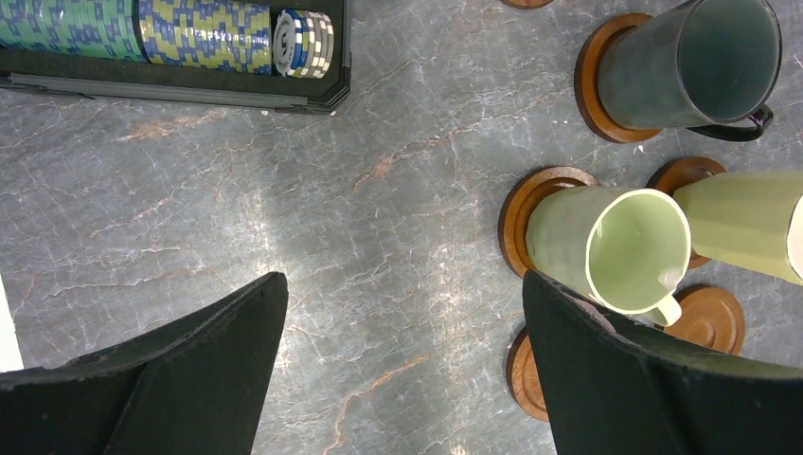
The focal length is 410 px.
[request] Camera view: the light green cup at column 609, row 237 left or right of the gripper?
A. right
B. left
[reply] A
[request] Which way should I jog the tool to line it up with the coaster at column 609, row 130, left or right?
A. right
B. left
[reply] A
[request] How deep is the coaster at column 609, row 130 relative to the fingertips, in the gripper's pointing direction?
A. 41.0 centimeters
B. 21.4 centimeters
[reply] B
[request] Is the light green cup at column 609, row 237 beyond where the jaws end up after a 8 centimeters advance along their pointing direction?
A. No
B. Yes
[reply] B
